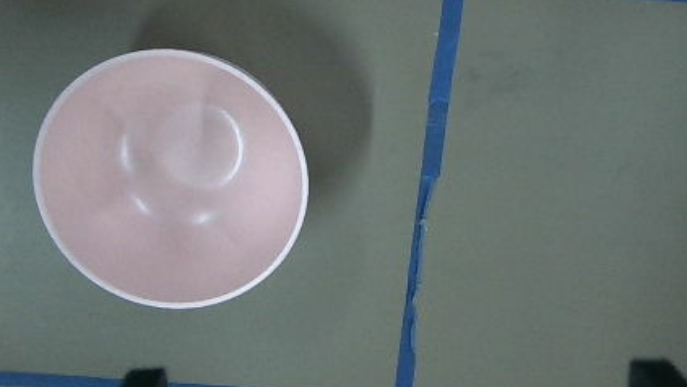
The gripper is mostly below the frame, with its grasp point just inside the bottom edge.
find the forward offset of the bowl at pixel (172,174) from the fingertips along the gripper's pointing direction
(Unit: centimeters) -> Roughly 22.3 centimeters ahead of the tips.
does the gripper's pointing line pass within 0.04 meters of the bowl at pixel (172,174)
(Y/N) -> N
